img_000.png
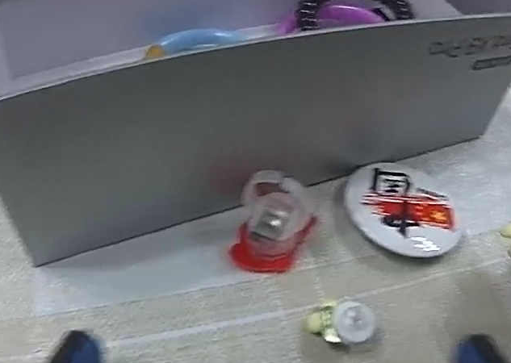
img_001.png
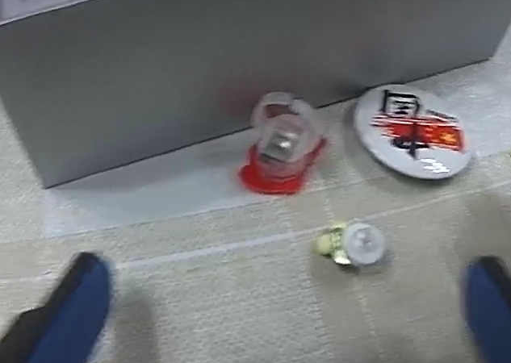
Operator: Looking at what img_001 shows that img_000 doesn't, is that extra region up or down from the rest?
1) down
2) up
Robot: 1
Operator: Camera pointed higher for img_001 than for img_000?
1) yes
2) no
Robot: 2
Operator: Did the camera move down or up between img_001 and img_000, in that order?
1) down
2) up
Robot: 2
